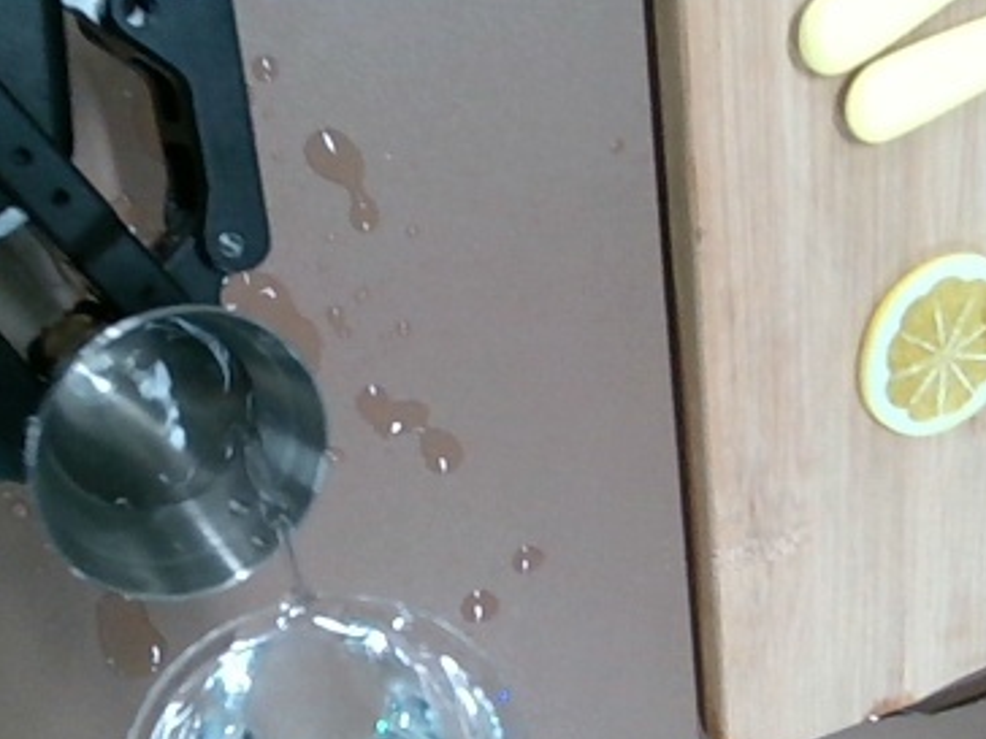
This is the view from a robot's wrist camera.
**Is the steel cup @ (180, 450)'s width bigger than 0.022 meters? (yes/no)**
yes

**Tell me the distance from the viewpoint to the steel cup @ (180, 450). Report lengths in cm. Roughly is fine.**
16

